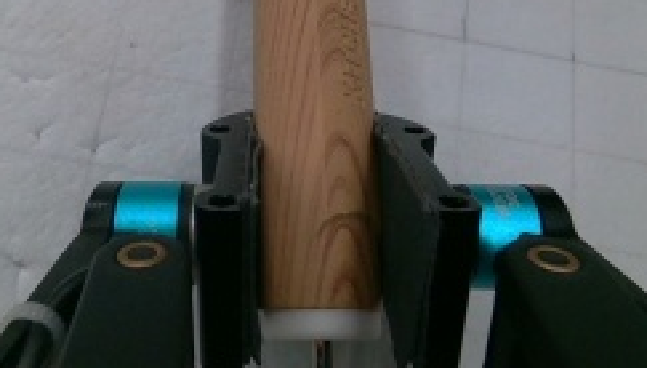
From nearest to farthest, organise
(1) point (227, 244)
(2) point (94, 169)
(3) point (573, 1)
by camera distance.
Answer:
(1) point (227, 244), (2) point (94, 169), (3) point (573, 1)

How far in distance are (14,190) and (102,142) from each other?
1.9 cm

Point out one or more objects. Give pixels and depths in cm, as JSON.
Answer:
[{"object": "wooden handle", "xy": [312, 68], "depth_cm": 8.1}]

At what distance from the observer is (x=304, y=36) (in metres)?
0.08

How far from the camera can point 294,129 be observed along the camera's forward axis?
7.9 cm

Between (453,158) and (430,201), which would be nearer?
(430,201)

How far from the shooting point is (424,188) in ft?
0.24

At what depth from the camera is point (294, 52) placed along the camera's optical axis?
0.08 metres

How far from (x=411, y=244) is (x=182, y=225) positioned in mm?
29

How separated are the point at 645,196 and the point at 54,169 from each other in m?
0.12

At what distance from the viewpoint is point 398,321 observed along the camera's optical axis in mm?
79

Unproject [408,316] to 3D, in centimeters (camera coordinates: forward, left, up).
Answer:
(7.6, -1.0, -1.6)

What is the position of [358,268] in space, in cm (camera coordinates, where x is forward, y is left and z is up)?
(7.6, -0.4, -1.1)

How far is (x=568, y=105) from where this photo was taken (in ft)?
0.42

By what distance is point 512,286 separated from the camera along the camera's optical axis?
0.07 metres

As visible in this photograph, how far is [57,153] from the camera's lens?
0.11 metres

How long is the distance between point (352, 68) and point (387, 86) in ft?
0.13

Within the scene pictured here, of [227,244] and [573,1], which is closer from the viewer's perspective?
[227,244]
